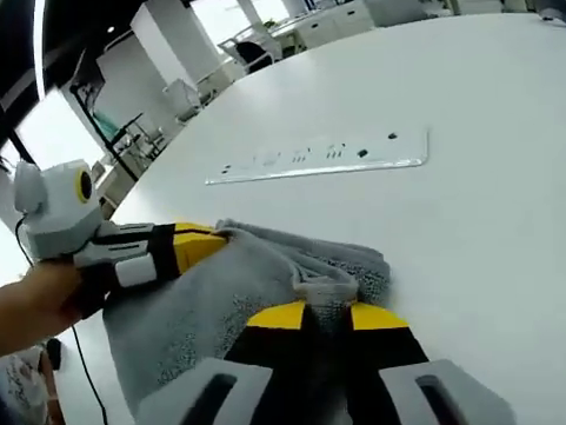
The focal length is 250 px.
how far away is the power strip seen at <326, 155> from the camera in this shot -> 24.8 centimeters
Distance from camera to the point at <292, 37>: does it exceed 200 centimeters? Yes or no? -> Yes
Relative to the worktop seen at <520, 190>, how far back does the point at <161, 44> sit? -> 299.3 centimeters
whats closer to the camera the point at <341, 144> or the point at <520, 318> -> The point at <520, 318>
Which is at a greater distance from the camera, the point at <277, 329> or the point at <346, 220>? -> The point at <346, 220>
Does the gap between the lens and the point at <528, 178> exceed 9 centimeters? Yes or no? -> Yes
